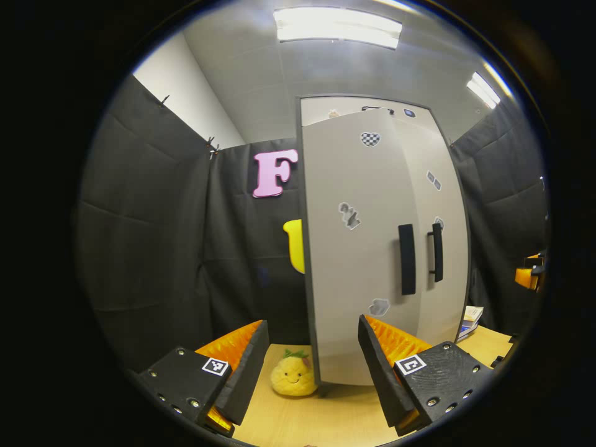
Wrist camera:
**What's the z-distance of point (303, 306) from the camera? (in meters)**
1.081 meters.

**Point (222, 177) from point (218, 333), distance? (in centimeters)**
134.4 centimeters.

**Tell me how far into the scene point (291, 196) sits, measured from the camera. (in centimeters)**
122.4 centimeters.

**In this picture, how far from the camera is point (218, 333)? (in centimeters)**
120.1 centimeters.

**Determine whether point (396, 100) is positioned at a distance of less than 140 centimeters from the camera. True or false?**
True.

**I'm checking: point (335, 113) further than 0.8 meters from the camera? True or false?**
False.

